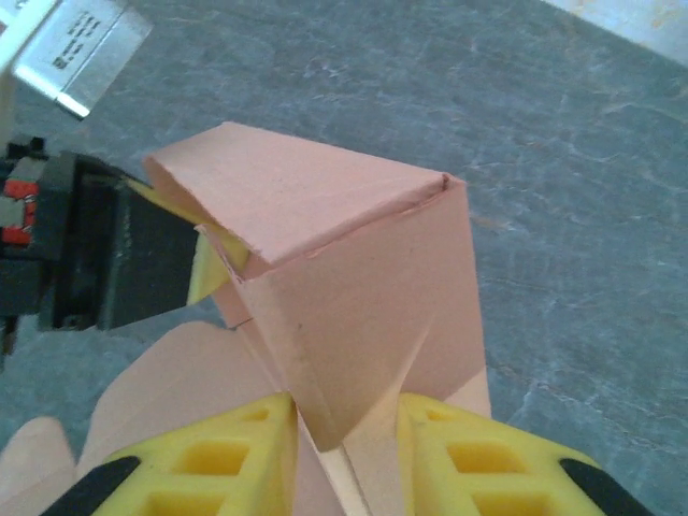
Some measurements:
- Out of the card @ column 172, row 387 and the spot at pixel column 320, row 18, which one is the farther away?
= spot at pixel column 320, row 18
- Give me the depth of the spot at pixel column 209, row 402. In metres, please. Leave out the unit.
= 0.263
- Distance of the card @ column 172, row 387 relative to the spot at pixel column 91, row 442 (metres)? Leave out the unit.
= 0.057
- Of the two, the spot at pixel column 91, row 442 and the spot at pixel column 430, row 199, which is closest to the camera?
= spot at pixel column 430, row 199
- Guess how far the spot at pixel column 22, row 490 is from the lens. In metres, please. Leave out the unit.
= 0.249
- Say the depth of the spot at pixel column 558, row 385. In metres, please. Leave out the unit.
= 0.259
